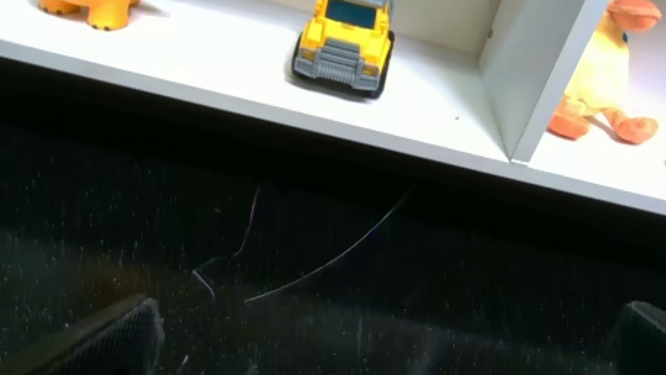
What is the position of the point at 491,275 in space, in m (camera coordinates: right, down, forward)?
(0.119, 0.065, 0.346)

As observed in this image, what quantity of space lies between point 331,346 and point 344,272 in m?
0.061

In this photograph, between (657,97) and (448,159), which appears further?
(657,97)

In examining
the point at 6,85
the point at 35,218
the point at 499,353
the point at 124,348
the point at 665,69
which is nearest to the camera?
the point at 124,348

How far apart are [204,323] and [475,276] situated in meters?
0.191

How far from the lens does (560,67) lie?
10.35 inches

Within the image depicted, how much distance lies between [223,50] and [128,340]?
0.944ft

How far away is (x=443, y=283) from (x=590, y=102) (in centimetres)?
17.0

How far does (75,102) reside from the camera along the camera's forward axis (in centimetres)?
42.4

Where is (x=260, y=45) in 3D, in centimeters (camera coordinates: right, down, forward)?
(-5.5, -10.9, 36.6)

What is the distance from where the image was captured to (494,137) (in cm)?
31.9

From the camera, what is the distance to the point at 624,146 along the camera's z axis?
35.0 centimetres

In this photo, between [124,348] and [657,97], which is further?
[657,97]

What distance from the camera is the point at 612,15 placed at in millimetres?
329

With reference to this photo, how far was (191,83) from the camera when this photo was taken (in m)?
0.293

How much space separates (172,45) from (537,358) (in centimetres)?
31.9

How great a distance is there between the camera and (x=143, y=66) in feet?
0.982

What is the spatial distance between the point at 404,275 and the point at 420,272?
0.014m

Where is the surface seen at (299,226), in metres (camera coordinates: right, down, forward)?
(-0.024, 0.029, 0.350)

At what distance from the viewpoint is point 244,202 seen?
360 millimetres

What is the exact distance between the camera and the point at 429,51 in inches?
17.23

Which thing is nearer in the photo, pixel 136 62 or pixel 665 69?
pixel 136 62

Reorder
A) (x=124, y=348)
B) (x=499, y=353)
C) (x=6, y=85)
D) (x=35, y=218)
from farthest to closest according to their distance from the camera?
(x=6, y=85), (x=35, y=218), (x=499, y=353), (x=124, y=348)
